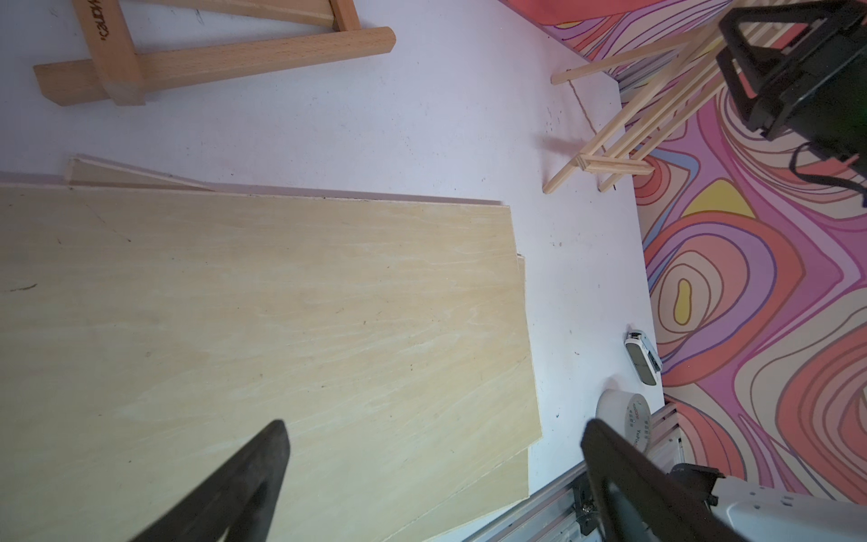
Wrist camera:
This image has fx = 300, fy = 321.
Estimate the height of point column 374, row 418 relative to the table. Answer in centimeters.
about 1.6 cm
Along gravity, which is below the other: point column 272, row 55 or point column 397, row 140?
point column 397, row 140
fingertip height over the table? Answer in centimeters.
about 21.1 cm
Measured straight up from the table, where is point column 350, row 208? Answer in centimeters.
about 1.5 cm
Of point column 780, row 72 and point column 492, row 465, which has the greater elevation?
point column 780, row 72
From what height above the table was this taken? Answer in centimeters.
about 29.6 cm
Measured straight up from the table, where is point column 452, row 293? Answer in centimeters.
about 1.5 cm
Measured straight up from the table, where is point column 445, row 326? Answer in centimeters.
about 1.6 cm
